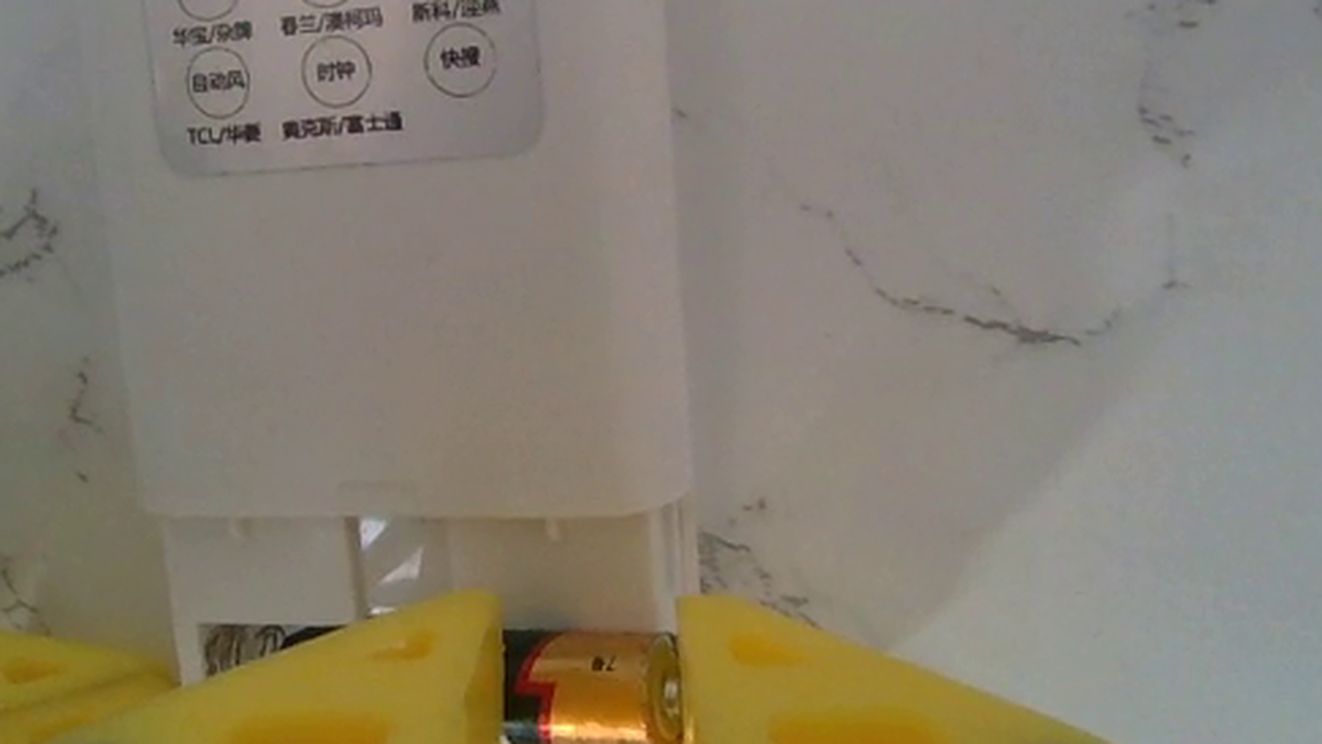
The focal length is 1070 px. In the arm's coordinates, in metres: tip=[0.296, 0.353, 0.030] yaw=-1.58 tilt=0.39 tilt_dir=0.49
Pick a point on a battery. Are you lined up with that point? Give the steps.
Battery: at (590, 693)
Spot straight below the gripper: (583, 642)
Error right in the picture ≈ 0.001 m
Error up in the picture ≈ -0.004 m
Picture right, in the arm's axes = (cos(yaw), sin(yaw)) = (cos(-1.58), sin(-1.58)) = (-0.009, -1.000)
Picture up, in the arm's axes = (-sin(yaw), cos(yaw)) = (1.000, -0.009)
Move = error right * picture right + error up * picture up = 0.001 * (-0.009, -1.000) + (-0.004) * (1.000, -0.009) = (-0.004, -0.001) m
New position = tip + move = (0.296, 0.353) + (-0.004, -0.001) = (0.292, 0.352) m
Distance to move = sqrt((-0.004)^2 + (-0.001)^2) = 0.004 m
Lined up (within 0.02 m)? 0.004 < 0.02, so yes
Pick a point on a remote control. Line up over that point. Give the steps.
Remote control: at (522, 281)
Spot straight below the gripper: (583, 642)
Error right in the picture ≈ -0.005 m
Error up in the picture ≈ 0.032 m
Picture right, in the arm's axes = (cos(yaw), sin(yaw)) = (cos(-1.58), sin(-1.58)) = (-0.009, -1.000)
Picture up, in the arm's axes = (-sin(yaw), cos(yaw)) = (1.000, -0.009)
Move = error right * picture right + error up * picture up = -0.005 * (-0.009, -1.000) + 0.032 * (1.000, -0.009) = (0.032, 0.005) m
New position = tip + move = (0.296, 0.353) + (0.032, 0.005) = (0.328, 0.358) m
Distance to move = sqrt(0.032^2 + 0.005^2) = 0.032 m
Lined up before moving (within 0.02 m)? 0.032 >= 0.02, so no
